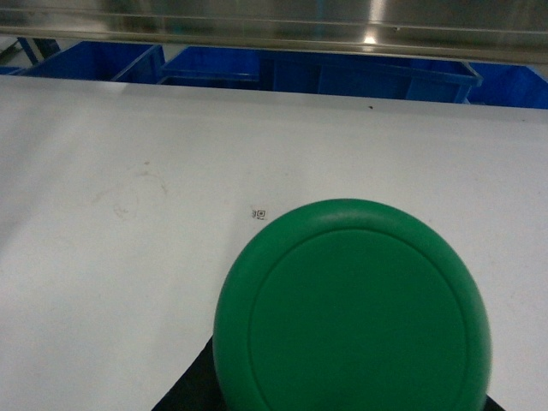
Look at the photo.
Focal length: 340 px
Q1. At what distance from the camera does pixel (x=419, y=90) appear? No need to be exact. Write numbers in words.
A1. Seven hundred forty-two millimetres

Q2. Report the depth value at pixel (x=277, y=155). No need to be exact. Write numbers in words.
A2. Four hundred twenty-two millimetres

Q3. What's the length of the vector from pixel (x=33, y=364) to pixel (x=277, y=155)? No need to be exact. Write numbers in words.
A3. Three hundred ten millimetres

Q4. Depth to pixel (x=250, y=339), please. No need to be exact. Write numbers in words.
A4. Sixty-nine millimetres

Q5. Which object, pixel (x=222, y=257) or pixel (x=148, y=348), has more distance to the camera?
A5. Pixel (x=222, y=257)

